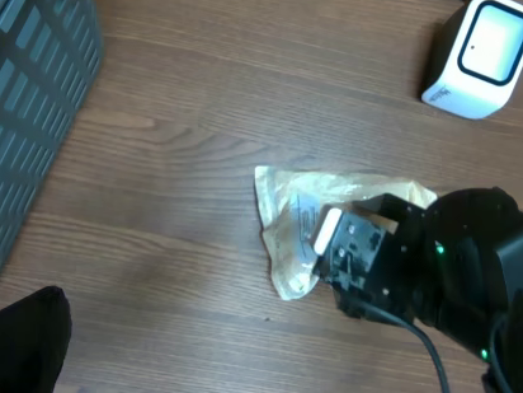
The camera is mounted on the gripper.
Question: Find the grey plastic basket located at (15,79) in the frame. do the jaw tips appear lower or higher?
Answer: In the frame, the jaw tips appear lower than the grey plastic basket located at (15,79).

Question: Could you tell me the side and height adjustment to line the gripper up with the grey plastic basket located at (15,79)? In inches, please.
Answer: Translate 6.6 in left and 0.3 in up.

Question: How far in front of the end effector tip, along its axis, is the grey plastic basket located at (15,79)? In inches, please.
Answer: Close to 7.3 in.

